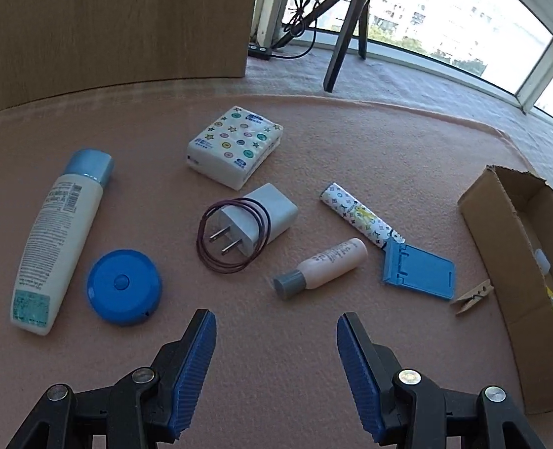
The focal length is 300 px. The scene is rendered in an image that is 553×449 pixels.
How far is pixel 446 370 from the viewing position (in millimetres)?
190

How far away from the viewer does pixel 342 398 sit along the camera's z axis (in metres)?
0.17

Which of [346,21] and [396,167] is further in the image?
[346,21]

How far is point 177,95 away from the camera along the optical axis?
311 millimetres

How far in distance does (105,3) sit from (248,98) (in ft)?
0.68

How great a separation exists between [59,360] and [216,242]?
13.9 centimetres

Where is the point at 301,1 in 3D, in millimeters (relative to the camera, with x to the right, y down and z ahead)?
(37, -331, 361)

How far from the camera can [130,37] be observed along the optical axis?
0.27 m

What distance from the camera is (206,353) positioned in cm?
10.0

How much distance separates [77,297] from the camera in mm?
168

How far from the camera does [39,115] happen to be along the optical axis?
256 millimetres

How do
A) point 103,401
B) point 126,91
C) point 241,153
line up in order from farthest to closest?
point 126,91, point 241,153, point 103,401

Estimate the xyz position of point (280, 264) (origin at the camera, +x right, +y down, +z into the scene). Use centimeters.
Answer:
(0.3, 2.8, 21.6)

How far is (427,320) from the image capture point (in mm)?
213

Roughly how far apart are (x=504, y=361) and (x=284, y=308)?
0.22 metres

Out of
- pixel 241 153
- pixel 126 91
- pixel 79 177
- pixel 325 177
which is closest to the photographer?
pixel 79 177

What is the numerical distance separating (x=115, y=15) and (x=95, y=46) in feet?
0.14

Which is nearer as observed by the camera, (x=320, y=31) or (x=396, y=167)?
(x=396, y=167)

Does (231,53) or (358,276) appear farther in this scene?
(231,53)

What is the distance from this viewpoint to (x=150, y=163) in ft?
0.80

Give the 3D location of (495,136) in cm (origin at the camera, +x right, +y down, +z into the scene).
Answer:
(43.1, -17.8, 46.6)

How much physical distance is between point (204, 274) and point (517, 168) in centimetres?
55.7

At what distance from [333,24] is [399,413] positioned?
1.948 feet
